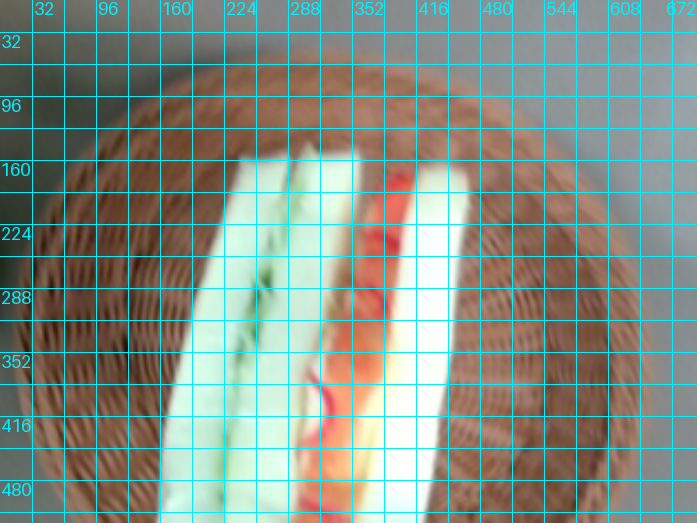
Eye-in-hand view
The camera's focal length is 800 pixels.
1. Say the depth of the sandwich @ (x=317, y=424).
4.6 inches
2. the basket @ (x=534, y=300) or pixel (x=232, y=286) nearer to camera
pixel (x=232, y=286)
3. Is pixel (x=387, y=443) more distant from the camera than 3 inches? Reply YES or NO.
YES
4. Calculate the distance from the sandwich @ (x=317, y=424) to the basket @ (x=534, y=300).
11.4 inches
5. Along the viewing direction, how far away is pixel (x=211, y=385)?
4.9 inches
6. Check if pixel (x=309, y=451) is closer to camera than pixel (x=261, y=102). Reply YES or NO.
YES
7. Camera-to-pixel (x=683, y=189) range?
15.0 inches
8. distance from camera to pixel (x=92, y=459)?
15.9 inches
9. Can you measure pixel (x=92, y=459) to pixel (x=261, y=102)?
7.7 inches
